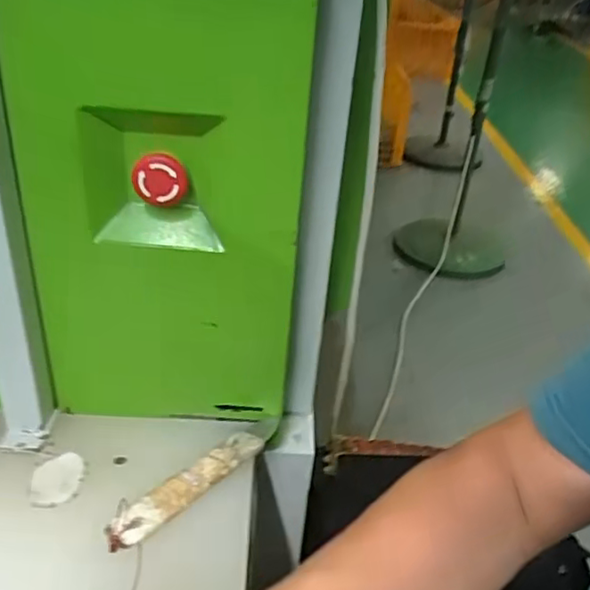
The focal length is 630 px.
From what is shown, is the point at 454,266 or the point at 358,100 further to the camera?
the point at 454,266

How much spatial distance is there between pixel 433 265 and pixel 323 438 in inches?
56.92

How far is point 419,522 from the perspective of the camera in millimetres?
383

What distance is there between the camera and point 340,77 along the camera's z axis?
39.8cm

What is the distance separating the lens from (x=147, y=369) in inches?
26.20

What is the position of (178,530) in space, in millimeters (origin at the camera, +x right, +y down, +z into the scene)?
(-82, 166, 444)

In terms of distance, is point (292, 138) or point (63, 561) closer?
point (292, 138)

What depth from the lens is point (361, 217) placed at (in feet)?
1.91

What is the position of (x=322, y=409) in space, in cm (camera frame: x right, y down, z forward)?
(3.6, 15.1, 83.4)

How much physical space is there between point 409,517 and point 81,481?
25.4 centimetres

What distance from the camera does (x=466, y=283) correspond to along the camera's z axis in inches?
91.84

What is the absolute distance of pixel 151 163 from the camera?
1.426 feet

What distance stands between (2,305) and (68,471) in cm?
13.8

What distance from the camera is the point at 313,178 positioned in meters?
0.44

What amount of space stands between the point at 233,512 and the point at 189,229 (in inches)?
8.23

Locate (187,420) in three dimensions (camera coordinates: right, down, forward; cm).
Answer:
(-9.3, 10.8, 54.7)

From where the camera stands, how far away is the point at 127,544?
0.44m

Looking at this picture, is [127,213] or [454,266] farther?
[454,266]

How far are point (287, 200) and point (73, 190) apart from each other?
0.15m

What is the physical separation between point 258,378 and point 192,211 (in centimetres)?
21.3

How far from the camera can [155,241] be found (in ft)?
1.53

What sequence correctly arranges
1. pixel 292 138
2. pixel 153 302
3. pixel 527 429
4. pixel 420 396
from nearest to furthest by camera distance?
pixel 292 138 < pixel 527 429 < pixel 153 302 < pixel 420 396

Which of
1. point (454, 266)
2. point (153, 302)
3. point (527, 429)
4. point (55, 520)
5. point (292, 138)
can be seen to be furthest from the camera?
point (454, 266)
